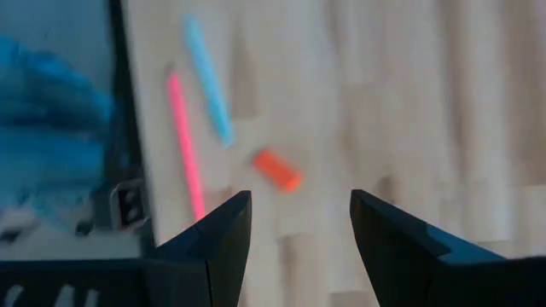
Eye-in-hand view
[request] With y measured downward from the top of the image, whose center has the higher y number, the light blue pencil located at column 206, row 77 or the orange-red eraser?
[reply] the orange-red eraser
[request] To pan the camera from the orange-red eraser toward the pink pencil located at column 183, row 146, which way should it not turn, right or left?
[reply] right
[request] Looking through the back of a transparency of this image, is the pink pencil located at column 183, row 146 on the right or left of the orange-red eraser?
[reply] right
